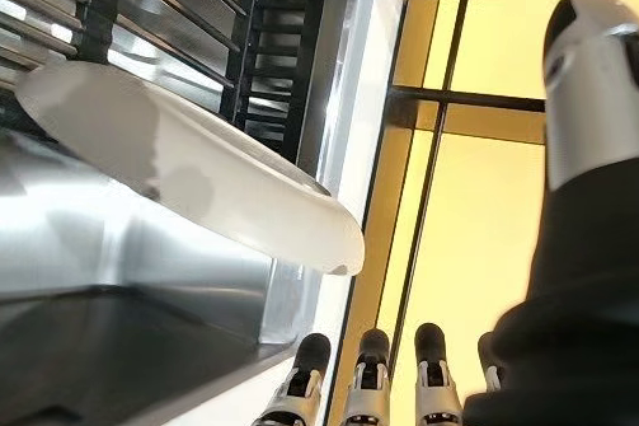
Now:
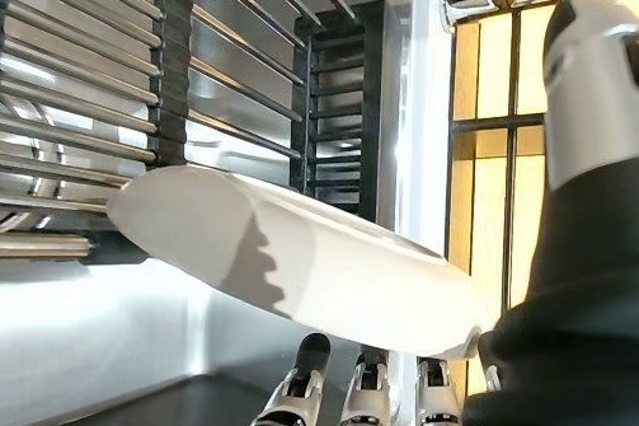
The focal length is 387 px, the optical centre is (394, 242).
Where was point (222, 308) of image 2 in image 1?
[141, 225]
